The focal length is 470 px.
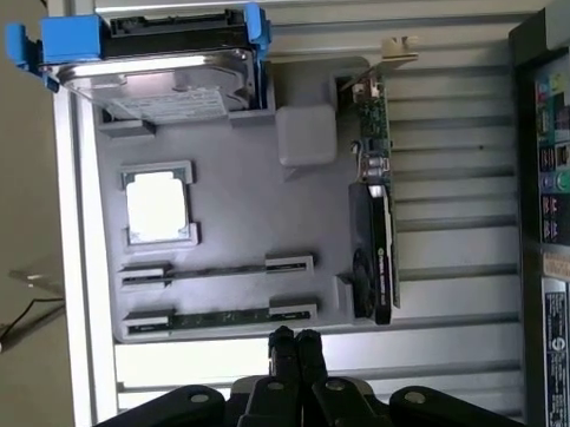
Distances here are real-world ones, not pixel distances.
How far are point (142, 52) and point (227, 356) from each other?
246mm

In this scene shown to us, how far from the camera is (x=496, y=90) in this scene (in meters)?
0.37

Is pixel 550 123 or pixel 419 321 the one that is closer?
pixel 550 123

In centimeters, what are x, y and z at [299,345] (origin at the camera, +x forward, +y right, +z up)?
(14.7, 0.4, -4.2)

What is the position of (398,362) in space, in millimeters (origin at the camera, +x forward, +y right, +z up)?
(375, 90, -120)

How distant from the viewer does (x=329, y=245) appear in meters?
0.36

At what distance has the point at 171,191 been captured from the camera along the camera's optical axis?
34.0 cm

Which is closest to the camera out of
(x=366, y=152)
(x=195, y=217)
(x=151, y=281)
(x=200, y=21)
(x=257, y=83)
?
(x=200, y=21)

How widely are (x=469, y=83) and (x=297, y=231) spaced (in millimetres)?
179

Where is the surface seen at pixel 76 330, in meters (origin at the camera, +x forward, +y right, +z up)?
(0.360, -0.167, -0.094)

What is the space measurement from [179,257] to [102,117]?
117mm

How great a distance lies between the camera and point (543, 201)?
14.06 inches

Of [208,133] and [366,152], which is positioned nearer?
[366,152]

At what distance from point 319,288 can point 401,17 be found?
0.22 metres

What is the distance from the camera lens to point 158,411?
9.5cm

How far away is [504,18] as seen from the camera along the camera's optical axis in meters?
0.37

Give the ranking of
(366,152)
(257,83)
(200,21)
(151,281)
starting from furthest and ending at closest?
(151,281)
(366,152)
(257,83)
(200,21)

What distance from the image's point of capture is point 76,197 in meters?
0.36

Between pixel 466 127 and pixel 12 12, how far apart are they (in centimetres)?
129.0

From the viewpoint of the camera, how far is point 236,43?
20.9 cm

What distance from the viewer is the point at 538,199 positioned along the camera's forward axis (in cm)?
36.2

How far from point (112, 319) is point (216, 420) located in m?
0.29
